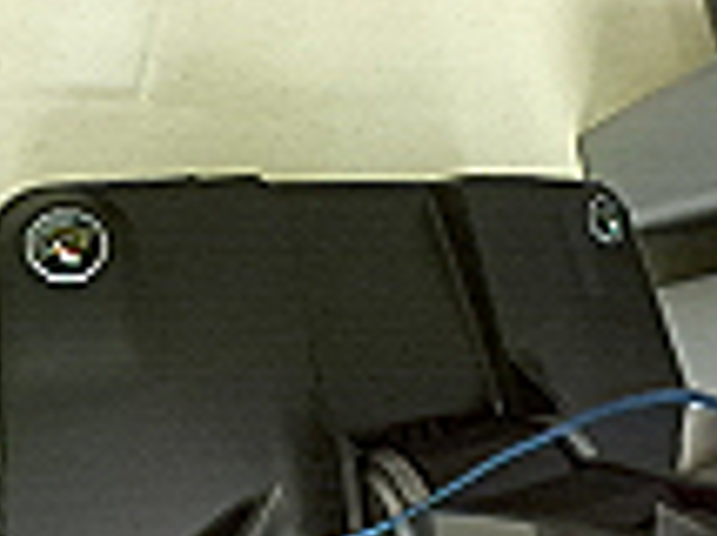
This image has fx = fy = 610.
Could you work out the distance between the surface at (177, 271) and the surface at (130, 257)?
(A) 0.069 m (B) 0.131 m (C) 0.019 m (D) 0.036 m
D
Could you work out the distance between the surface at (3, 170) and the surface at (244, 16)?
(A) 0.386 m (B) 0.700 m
A
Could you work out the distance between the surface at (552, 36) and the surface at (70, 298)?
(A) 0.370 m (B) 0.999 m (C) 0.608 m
B
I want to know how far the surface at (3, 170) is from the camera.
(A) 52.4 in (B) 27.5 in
B
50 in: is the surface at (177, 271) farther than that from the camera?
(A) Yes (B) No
B
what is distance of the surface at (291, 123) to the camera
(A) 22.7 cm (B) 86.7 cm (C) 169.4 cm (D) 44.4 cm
B
